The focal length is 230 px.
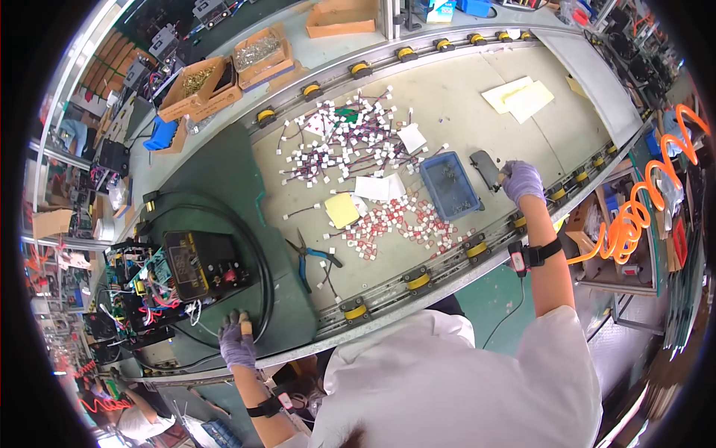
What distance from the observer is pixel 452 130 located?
1.787 ft

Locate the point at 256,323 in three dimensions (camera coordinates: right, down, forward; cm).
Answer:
(-26.0, 22.4, 43.7)

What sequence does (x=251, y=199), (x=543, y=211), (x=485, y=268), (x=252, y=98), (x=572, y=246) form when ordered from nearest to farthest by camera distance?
(x=543, y=211) → (x=485, y=268) → (x=251, y=199) → (x=252, y=98) → (x=572, y=246)

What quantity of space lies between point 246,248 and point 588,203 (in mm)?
1719

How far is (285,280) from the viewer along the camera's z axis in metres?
0.454

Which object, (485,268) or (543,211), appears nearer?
(543,211)

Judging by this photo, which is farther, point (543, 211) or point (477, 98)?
point (477, 98)

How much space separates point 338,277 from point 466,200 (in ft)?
1.163

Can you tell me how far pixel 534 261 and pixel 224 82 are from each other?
0.937 m

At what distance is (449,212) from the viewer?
1.699 ft

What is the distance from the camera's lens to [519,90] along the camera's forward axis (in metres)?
0.550

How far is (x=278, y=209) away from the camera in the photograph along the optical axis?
556mm

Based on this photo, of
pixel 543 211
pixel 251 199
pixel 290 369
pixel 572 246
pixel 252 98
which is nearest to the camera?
pixel 543 211

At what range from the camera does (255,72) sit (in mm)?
476

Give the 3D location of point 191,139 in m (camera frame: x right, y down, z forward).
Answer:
(-0.581, -0.273, 0.535)

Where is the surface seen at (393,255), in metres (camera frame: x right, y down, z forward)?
(0.051, 0.073, 0.519)

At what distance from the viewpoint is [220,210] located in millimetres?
472

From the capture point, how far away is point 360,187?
21.22 inches

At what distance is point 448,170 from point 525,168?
0.198 m

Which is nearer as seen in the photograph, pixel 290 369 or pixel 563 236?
pixel 290 369

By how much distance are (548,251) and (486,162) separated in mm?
298

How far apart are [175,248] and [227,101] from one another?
470 mm

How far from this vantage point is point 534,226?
33.0cm
